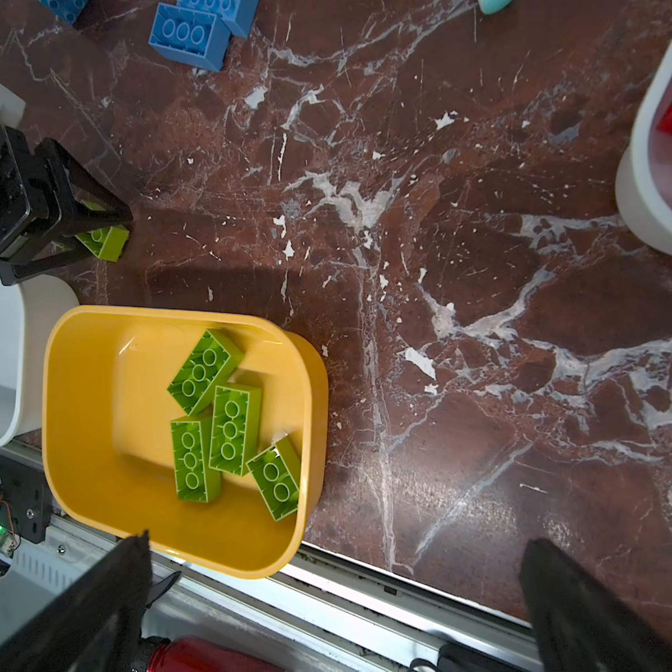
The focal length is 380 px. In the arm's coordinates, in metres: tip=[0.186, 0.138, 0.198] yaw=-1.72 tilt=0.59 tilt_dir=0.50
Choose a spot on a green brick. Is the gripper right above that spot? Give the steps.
Green brick: at (238, 400)
Spot straight below the gripper: (426, 410)
Error right in the image ≈ -0.141 m
Error up in the image ≈ 0.004 m
Image right, in the arm's axes = (cos(yaw), sin(yaw)) = (cos(-1.72), sin(-1.72)) = (-0.149, -0.989)
Image up, in the arm's axes = (-sin(yaw), cos(yaw)) = (0.989, -0.149)
Move = error right · image right + error up · image up = -0.141 · (-0.149, -0.989) + 0.004 · (0.989, -0.149) = (0.025, 0.139) m
Target = tip + move = (0.186, 0.138) + (0.025, 0.139) = (0.211, 0.277) m
Length of the move = √(0.025² + 0.139²) = 0.141 m
Lined up (within 0.02 m)? 0.141 ≥ 0.02, so no
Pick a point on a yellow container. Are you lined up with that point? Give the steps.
Yellow container: at (118, 351)
Spot straight below the gripper: (426, 410)
Error right in the image ≈ -0.283 m
Error up in the image ≈ 0.038 m
Image right, in the arm's axes = (cos(yaw), sin(yaw)) = (cos(-1.72), sin(-1.72)) = (-0.149, -0.989)
Image up, in the arm's axes = (-sin(yaw), cos(yaw)) = (0.989, -0.149)
Move = error right · image right + error up · image up = -0.283 · (-0.149, -0.989) + 0.038 · (0.989, -0.149) = (0.080, 0.274) m
Target = tip + move = (0.186, 0.138) + (0.080, 0.274) = (0.266, 0.412) m
Length of the move = √(0.080² + 0.274²) = 0.285 m
Lined up (within 0.02 m)? 0.285 ≥ 0.02, so no
